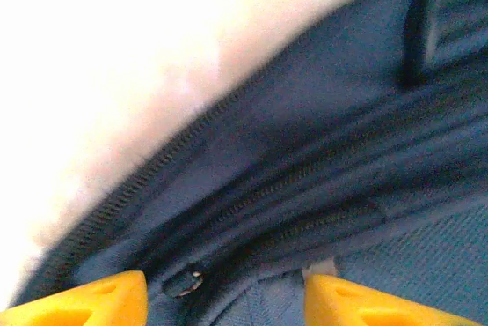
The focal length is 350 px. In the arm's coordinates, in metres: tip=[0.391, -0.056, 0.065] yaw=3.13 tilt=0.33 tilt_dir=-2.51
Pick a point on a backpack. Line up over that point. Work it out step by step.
Backpack: pixel (358, 154)
Where the gripper would land: (200, 235)
Offset right in the image ≈ 0.053 m
Offset up in the image ≈ 0.030 m
Image right, in the arm's axes = (cos(yaw), sin(yaw)) = (cos(3.13), sin(3.13)) = (-1.000, 0.012)
Image up, in the arm's axes = (-sin(yaw), cos(yaw)) = (-0.012, -1.000)
Move = offset right × image right + offset up × image up = 0.053 × (-1.000, 0.012) + 0.030 × (-0.012, -1.000) = (-0.053, -0.029) m
Goal = tip + move = (0.391, -0.056) + (-0.053, -0.029) = (0.338, -0.085) m
Length of the move = √((-0.053)² + (-0.029)²) = 0.060 m
Lined up before moving (within 0.02 m)? 0.060 ≥ 0.02, so no
